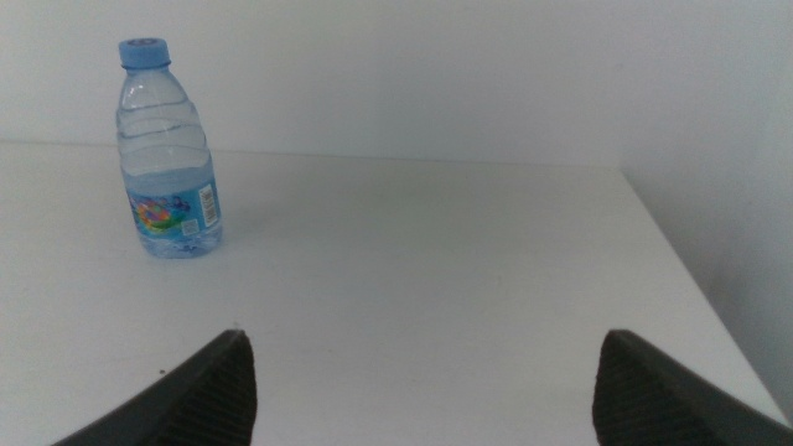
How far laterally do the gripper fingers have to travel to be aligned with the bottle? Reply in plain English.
Close to 174 millimeters to the left.

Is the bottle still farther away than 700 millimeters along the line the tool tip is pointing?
no

